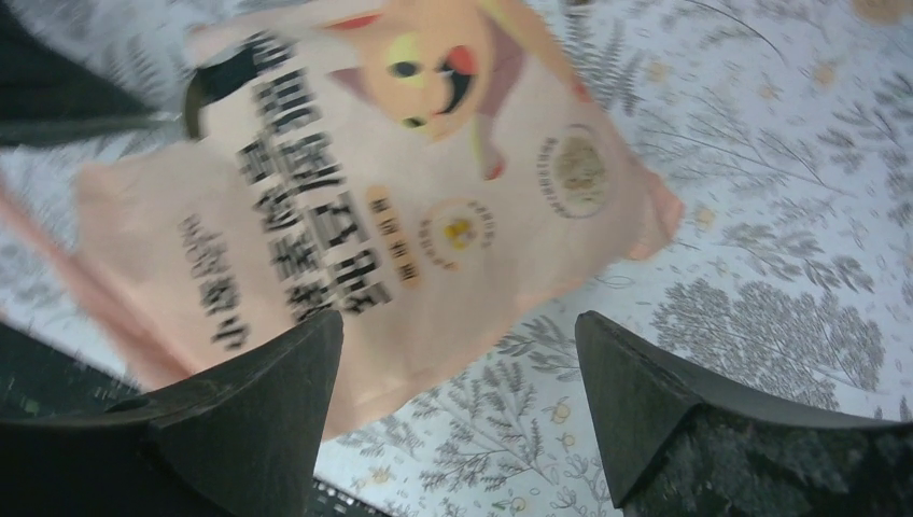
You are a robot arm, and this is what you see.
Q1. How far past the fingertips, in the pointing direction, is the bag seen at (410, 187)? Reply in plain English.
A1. Moving straight along its axis, the tool tip reaches the level of the bag seen at (410, 187) after 92 millimetres.

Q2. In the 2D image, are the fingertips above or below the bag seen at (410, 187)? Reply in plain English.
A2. In the 2D image, the fingertips are below the bag seen at (410, 187).

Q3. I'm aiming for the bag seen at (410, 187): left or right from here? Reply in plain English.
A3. Compared with the jaws, the bag seen at (410, 187) is off to the left.

